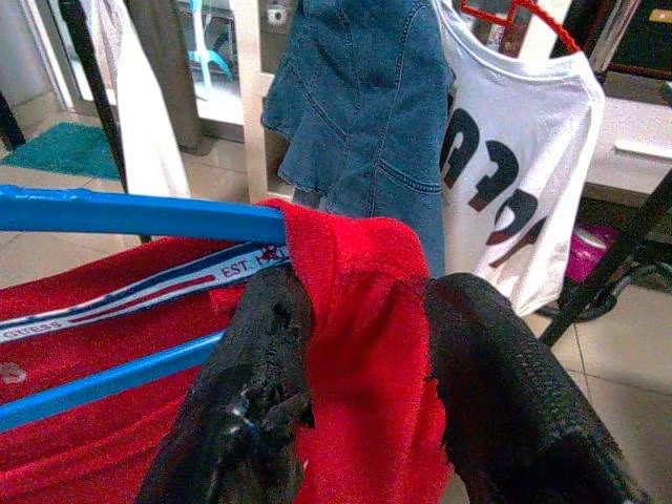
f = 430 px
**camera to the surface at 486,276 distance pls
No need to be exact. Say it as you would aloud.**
Five hundred thirty-nine millimetres.

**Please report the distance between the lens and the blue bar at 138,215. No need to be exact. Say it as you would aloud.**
Ninety-eight millimetres.

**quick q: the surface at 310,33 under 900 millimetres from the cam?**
Yes.

